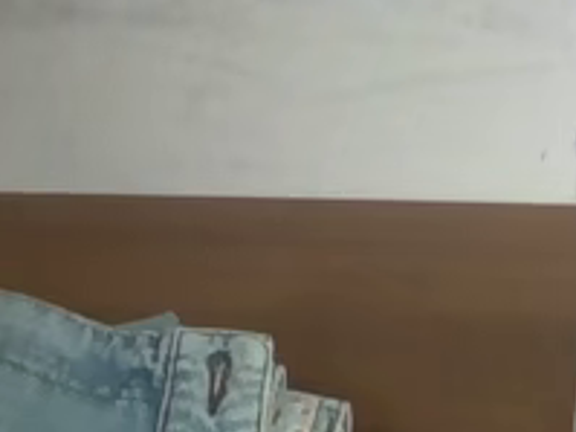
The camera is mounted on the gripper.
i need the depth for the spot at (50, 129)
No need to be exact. Maybe 0.63 m.
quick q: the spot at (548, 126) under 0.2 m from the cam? no
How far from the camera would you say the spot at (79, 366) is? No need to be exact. The depth is 0.36 m.
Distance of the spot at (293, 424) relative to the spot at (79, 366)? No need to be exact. I get 0.09 m.
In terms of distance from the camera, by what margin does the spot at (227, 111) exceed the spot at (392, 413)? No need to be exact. It's 0.20 m deeper.
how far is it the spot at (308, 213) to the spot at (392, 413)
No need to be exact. 0.22 m or so.
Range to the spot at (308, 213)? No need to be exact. 0.62 m, roughly.
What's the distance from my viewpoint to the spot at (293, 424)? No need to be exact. The depth is 0.35 m.
